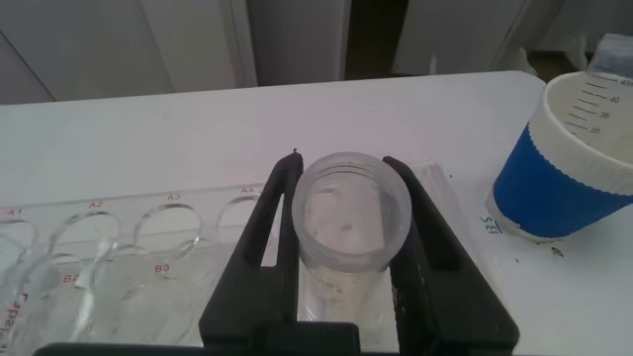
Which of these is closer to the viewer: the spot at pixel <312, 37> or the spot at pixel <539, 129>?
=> the spot at pixel <539, 129>
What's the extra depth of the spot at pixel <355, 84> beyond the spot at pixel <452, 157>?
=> 0.053 m
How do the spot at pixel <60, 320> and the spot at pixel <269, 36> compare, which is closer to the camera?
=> the spot at pixel <60, 320>
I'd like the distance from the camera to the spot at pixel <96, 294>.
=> 0.141 m
